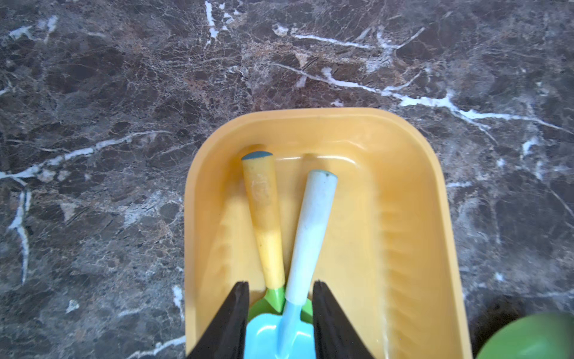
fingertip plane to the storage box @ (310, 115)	7.2 centimetres
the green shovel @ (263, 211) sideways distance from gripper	1.3 centimetres left
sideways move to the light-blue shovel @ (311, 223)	2.5 centimetres right
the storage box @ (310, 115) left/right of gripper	Right
